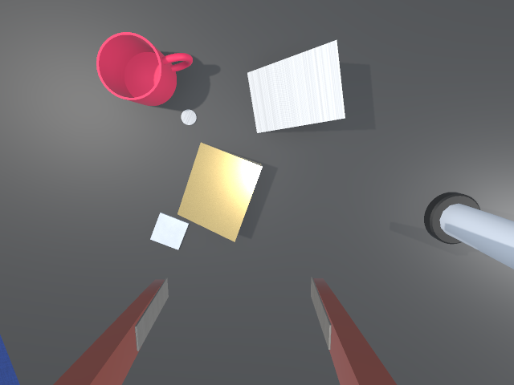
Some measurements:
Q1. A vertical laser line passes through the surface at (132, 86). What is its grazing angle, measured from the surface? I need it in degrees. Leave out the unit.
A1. 89

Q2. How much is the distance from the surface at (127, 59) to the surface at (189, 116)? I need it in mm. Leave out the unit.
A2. 124

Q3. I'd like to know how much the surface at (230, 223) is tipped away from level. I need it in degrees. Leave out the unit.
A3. 21

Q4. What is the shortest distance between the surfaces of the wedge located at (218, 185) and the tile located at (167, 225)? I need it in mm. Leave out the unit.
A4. 7

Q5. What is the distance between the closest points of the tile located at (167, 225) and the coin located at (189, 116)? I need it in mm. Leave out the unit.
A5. 156

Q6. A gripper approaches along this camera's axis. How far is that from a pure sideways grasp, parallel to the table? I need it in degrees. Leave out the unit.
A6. 79

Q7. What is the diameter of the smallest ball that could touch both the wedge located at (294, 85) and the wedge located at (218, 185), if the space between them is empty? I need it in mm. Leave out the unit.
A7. 46

